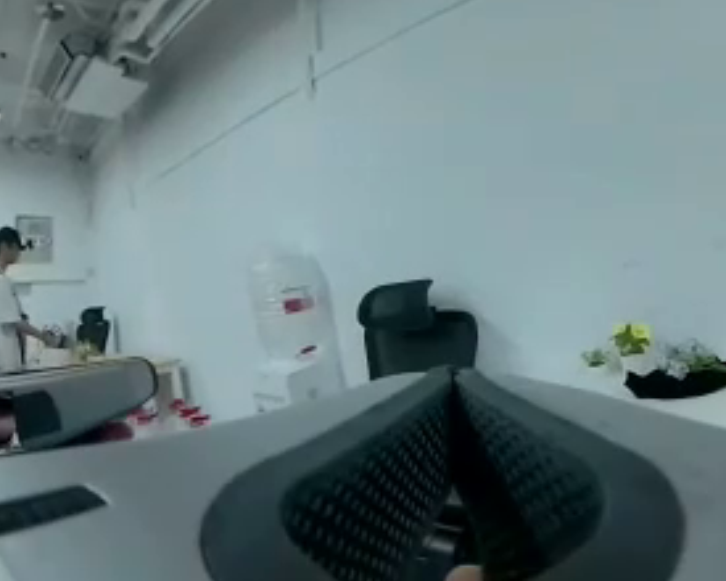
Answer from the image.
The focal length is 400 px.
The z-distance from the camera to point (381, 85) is 1.601 metres.
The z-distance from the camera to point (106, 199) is 4.402 metres.
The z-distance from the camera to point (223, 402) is 2.719 metres.
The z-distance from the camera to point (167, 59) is 3.270 metres.
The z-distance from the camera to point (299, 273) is 1.904 metres.
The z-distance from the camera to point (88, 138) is 4.605 metres.
